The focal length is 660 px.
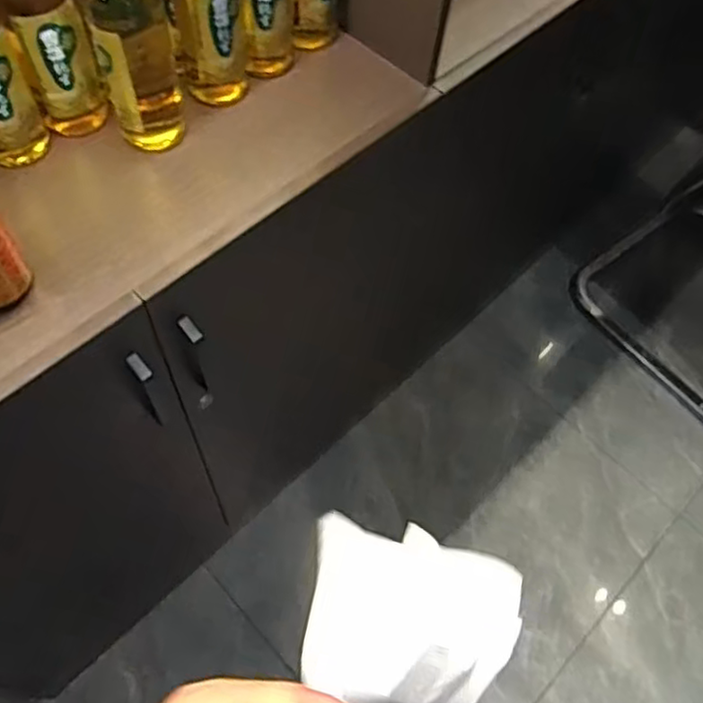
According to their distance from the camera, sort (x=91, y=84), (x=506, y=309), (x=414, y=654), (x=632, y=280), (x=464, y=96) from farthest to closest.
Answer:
(x=632, y=280) > (x=506, y=309) > (x=464, y=96) > (x=91, y=84) > (x=414, y=654)

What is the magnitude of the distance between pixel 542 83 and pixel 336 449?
2.719ft

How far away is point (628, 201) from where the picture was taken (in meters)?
2.042

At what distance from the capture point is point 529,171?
1294mm

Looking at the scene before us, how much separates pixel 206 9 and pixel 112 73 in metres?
0.108

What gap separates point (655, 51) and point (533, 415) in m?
0.816

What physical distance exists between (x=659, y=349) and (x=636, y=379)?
147 millimetres

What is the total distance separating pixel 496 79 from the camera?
113.7cm

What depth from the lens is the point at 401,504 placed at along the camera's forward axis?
1.421 metres

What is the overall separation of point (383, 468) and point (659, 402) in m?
0.679

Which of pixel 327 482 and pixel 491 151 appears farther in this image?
pixel 327 482

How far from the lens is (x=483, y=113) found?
1179 millimetres

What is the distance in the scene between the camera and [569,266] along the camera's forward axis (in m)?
1.753

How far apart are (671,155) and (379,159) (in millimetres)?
1181

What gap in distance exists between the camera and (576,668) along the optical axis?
1304 millimetres

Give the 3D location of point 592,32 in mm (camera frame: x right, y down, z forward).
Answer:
(399, -532, 1104)

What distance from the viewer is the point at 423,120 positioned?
115.0 cm

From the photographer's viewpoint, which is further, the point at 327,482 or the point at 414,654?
the point at 327,482

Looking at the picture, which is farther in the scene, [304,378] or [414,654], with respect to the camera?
[304,378]

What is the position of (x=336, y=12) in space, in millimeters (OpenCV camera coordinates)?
(-18, -385, 735)

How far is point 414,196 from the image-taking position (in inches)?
49.07

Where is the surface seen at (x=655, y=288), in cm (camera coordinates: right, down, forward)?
(91.7, -19.5, 204.9)

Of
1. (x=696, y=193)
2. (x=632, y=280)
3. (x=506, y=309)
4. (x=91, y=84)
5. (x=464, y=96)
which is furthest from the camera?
(x=632, y=280)
